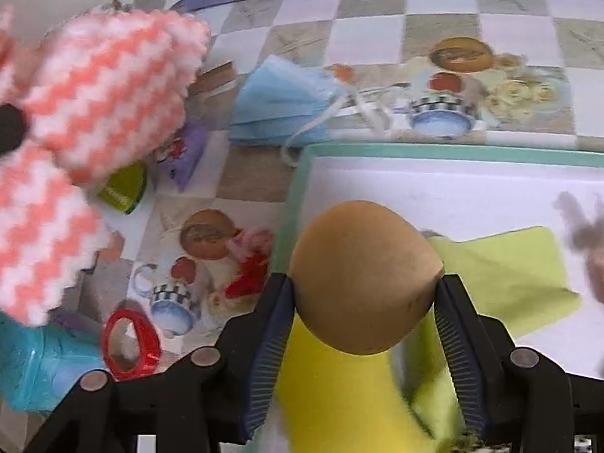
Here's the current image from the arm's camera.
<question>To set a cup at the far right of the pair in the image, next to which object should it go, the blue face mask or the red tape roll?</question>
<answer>the blue face mask</answer>
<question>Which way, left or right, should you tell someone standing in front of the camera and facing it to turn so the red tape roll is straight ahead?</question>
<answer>right</answer>
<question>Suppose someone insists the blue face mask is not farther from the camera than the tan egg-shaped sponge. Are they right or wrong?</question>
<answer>wrong</answer>
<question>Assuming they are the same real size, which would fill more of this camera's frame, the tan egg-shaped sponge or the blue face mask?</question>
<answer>the tan egg-shaped sponge</answer>
